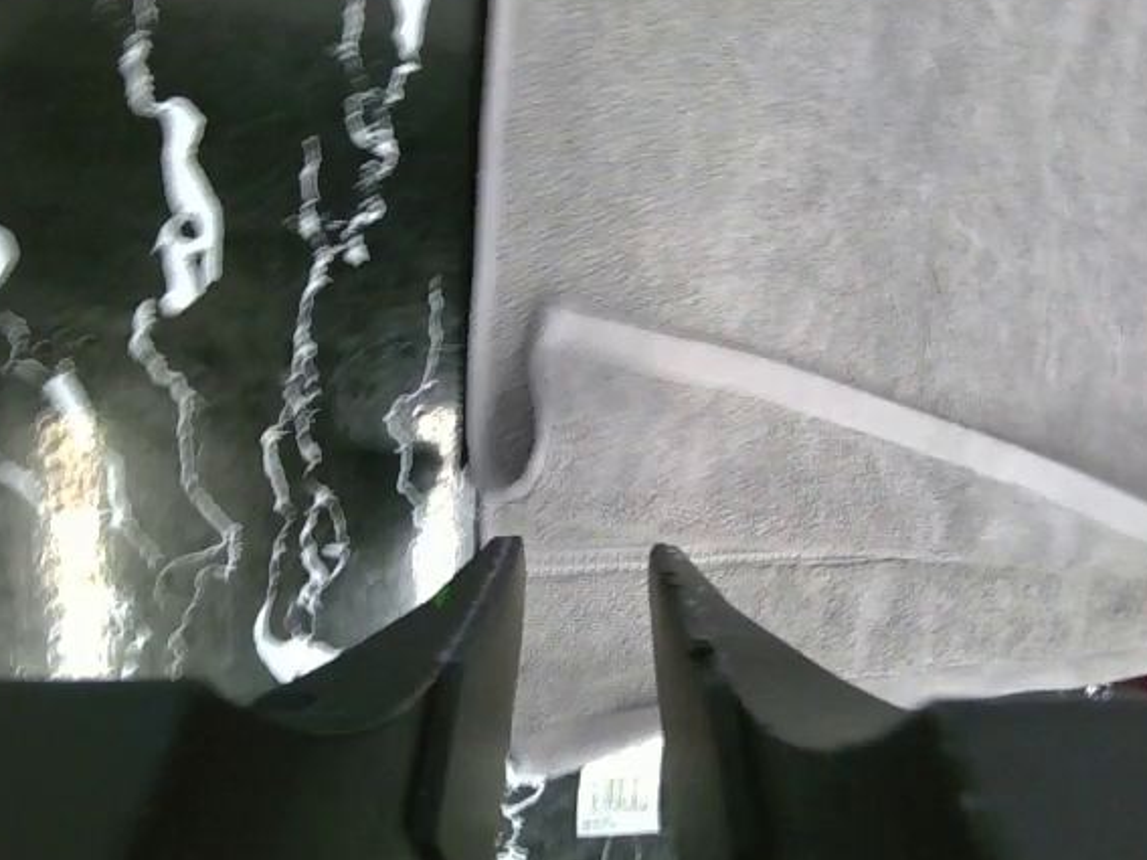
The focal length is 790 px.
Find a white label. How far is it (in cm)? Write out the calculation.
Location: (618, 804)
Edges: (620, 751), (620, 834)
Apparent span = 834 − 751 = 83 px
Real span ≈ 3.0 cm
Depth = focal length × real span ÷ apparent span = 790 × 3.0 ÷ 83 = 28.6 cm
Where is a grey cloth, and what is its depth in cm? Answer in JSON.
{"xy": [941, 193], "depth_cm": 29.7}
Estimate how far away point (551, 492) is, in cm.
24.9
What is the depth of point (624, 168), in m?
0.247
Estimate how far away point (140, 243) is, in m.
0.198
